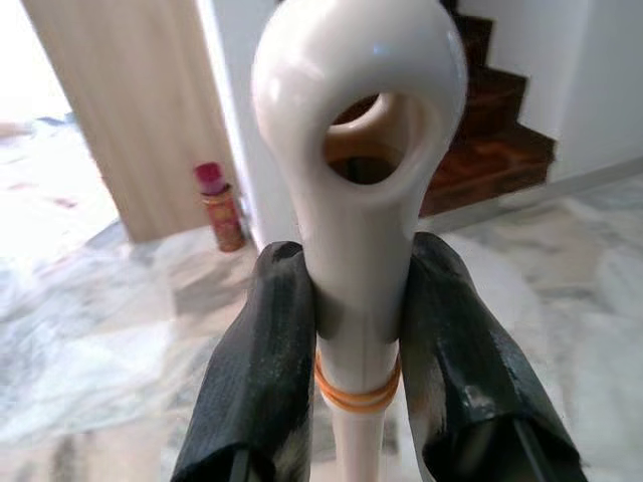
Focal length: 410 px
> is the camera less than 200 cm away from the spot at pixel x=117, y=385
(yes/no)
yes
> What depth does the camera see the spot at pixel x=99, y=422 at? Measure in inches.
It's about 36.1 in away.
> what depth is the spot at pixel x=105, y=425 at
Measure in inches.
Its depth is about 35.9 in.
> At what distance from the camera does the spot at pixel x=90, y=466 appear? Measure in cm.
Approximately 84.3 cm.
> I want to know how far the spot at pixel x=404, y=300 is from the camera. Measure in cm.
The depth is 8.4 cm.
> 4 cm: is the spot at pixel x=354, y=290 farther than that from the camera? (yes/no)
yes
